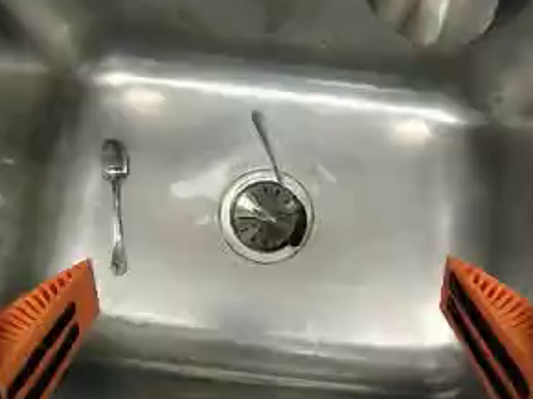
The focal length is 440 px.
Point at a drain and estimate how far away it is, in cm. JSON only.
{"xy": [267, 216], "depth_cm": 53.3}
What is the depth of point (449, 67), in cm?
49.0
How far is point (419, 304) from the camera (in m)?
0.503
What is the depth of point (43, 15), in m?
0.444
